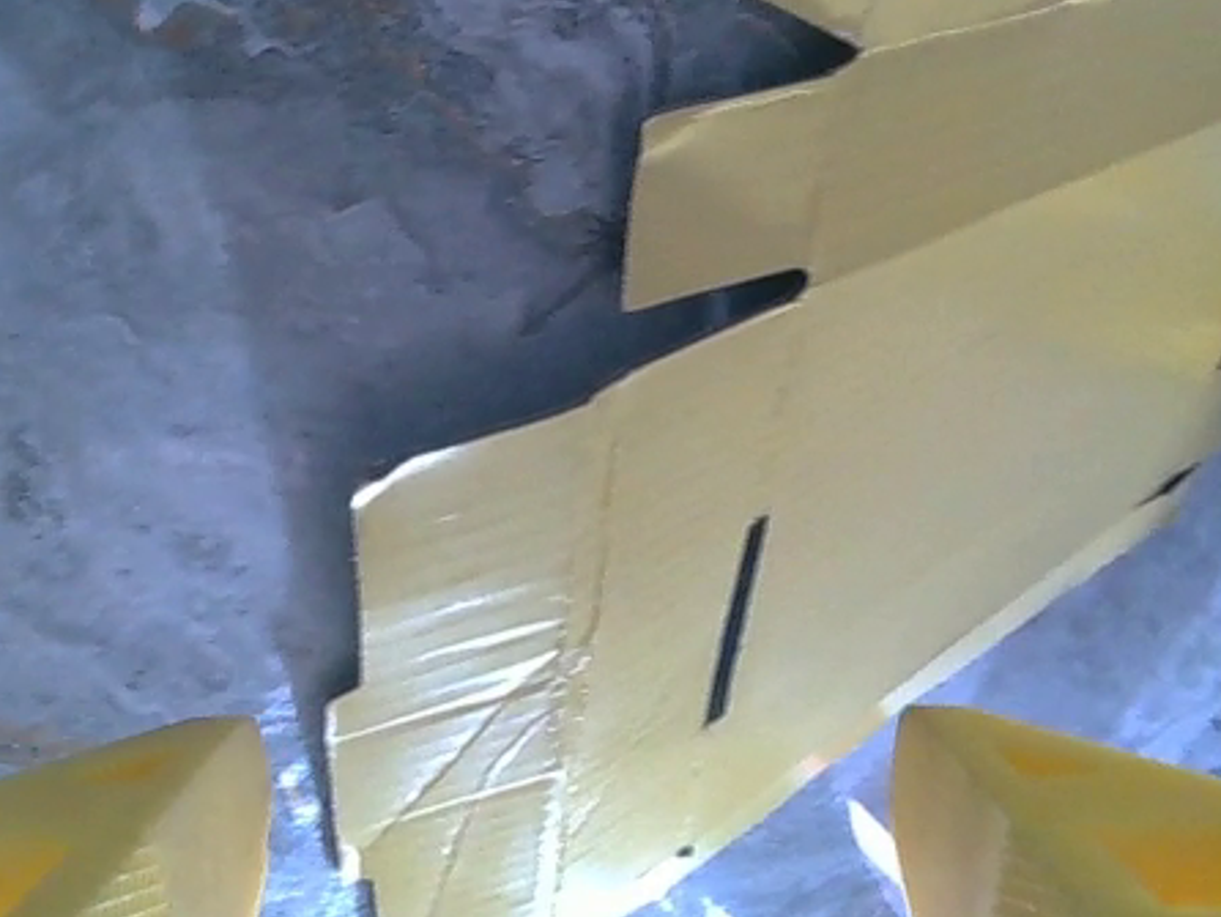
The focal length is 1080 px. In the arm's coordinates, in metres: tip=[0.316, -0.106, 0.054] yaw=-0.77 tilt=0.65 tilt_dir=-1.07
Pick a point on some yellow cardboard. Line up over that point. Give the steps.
Yellow cardboard: pixel (1033, 206)
Where the gripper would land: (350, 500)
Offset right in the picture ≈ 0.127 m
Offset up in the picture ≈ -0.003 m
Picture right, in the arm's axes = (cos(yaw), sin(yaw)) = (cos(-0.77), sin(-0.77)) = (0.718, -0.696)
Picture up, in the arm's axes = (-sin(yaw), cos(yaw)) = (0.696, 0.718)
Move = offset right * picture right + offset up * picture up = 0.127 * (0.718, -0.696) + (-0.003) * (0.696, 0.718) = (0.089, -0.091) m
New position = tip + move = (0.316, -0.106) + (0.089, -0.091) = (0.405, -0.197) m
Distance to move = sqrt(0.089^2 + (-0.091)^2) = 0.127 m
Lined up before the move (within 0.02 m)? 0.127 >= 0.02, so no
